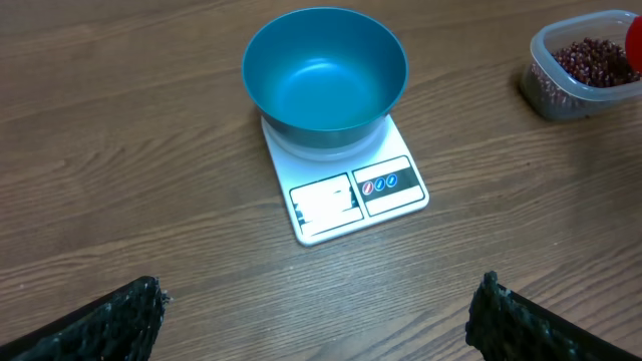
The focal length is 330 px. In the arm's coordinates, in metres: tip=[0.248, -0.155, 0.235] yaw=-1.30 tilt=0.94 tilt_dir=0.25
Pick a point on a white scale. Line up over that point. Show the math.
White scale: pixel (353, 186)
Going straight down, the gripper lands at: (313, 335)
Offset right in the image ≈ 0.041 m
Offset up in the image ≈ 0.148 m
Image right, in the arm's axes = (cos(yaw), sin(yaw)) = (cos(-1.30), sin(-1.30)) = (0.267, -0.964)
Image up, in the arm's axes = (-sin(yaw), cos(yaw)) = (0.964, 0.267)
Move = offset right * image right + offset up * image up = 0.041 * (0.267, -0.964) + 0.148 * (0.964, 0.267) = (0.154, 0.000) m
New position = tip + move = (0.248, -0.155) + (0.154, 0.000) = (0.402, -0.155) m
Length of the move = sqrt(0.154^2 + 0.000^2) = 0.154 m
Lined up already (within 0.02 m)? 0.154 >= 0.02, so no
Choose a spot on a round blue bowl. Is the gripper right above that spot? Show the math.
Round blue bowl: pixel (326, 60)
Going straight down, the gripper lands at: (313, 335)
Offset right in the image ≈ 0.010 m
Offset up in the image ≈ 0.305 m
Image right, in the arm's axes = (cos(yaw), sin(yaw)) = (cos(-1.30), sin(-1.30)) = (0.267, -0.964)
Image up, in the arm's axes = (-sin(yaw), cos(yaw)) = (0.964, 0.267)
Move = offset right * image right + offset up * image up = 0.010 * (0.267, -0.964) + 0.305 * (0.964, 0.267) = (0.297, 0.072) m
New position = tip + move = (0.248, -0.155) + (0.297, 0.072) = (0.545, -0.083) m
Length of the move = sqrt(0.297^2 + 0.072^2) = 0.306 m
Lined up (within 0.02 m)? 0.306 >= 0.02, so no
